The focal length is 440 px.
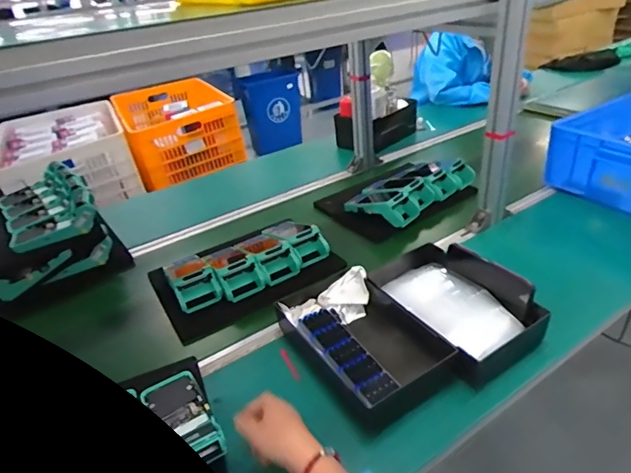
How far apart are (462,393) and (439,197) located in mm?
556

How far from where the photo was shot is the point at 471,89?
1691 mm

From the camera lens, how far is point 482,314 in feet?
2.256

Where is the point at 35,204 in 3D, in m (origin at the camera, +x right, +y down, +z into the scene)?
(-0.625, -0.072, 0.996)

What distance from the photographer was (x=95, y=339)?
2.515 feet

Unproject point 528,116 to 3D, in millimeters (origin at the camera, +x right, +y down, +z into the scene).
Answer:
(780, -439, 1612)

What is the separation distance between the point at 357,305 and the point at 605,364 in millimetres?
1081

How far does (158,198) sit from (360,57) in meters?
0.684

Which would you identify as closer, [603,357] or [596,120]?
[596,120]

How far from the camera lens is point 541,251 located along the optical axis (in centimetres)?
88.2

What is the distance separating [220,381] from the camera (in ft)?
2.213

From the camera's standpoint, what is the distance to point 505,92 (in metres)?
0.821

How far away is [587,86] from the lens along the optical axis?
1914 millimetres

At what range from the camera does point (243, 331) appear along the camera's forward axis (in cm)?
76.9

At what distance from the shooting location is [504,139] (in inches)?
34.06

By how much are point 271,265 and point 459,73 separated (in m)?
1.297

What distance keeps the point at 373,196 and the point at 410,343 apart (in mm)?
510

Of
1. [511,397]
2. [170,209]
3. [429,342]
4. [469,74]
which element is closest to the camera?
[511,397]

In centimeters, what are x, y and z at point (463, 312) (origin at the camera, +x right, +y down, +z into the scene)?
(23.4, 12.1, 69.9)

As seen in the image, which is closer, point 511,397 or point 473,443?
point 511,397

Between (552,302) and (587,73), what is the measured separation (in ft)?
5.728

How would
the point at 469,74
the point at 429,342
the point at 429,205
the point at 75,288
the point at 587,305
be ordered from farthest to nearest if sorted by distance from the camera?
1. the point at 469,74
2. the point at 429,205
3. the point at 75,288
4. the point at 587,305
5. the point at 429,342

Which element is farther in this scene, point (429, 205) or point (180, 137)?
point (180, 137)
